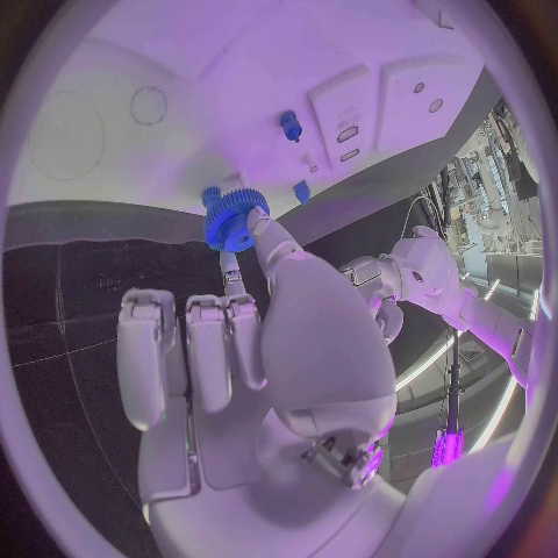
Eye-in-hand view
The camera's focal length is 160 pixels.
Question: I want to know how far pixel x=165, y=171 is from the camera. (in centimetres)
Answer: Around 10.4 cm.

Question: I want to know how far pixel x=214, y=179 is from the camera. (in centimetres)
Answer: Around 14.4 cm.

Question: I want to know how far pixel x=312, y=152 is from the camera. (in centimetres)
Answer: Around 15.5 cm.

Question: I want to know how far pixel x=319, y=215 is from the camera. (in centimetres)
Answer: Around 37.8 cm.

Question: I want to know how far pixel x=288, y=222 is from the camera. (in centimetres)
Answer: Around 35.5 cm.

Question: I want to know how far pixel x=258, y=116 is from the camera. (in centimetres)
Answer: Around 9.6 cm.

